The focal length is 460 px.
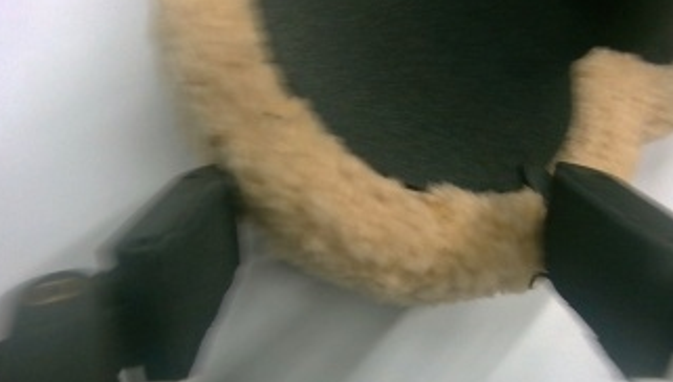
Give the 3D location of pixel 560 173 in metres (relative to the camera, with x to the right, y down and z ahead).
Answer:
(0.046, -0.004, 0.091)

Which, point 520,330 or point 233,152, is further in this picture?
point 520,330

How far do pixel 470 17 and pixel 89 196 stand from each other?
10.3 centimetres

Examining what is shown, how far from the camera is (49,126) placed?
4.54 inches

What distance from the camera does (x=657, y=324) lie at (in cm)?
6.7

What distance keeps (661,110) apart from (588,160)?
0.040 m

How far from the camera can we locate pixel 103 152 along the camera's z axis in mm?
116

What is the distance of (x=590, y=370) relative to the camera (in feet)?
0.422

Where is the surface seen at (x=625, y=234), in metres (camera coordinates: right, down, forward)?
(0.048, 0.007, 0.072)

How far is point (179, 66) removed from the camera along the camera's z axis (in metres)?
0.091

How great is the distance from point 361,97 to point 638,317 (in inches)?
2.63

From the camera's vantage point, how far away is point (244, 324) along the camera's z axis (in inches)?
4.32

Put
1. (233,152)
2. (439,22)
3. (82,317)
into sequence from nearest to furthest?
(82,317)
(233,152)
(439,22)

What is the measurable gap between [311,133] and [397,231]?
2.6cm

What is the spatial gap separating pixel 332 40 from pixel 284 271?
0.187ft

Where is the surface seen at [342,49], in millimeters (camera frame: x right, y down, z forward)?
(2, -31, 102)

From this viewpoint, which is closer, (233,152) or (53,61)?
(233,152)

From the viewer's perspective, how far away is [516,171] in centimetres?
10.2

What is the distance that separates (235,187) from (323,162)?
18 millimetres

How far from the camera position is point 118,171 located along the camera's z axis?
0.116 meters

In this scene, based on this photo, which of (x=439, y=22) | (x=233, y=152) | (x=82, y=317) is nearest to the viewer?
(x=82, y=317)

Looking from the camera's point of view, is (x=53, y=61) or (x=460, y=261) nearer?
(x=460, y=261)

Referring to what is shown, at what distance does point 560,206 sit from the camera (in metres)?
0.090
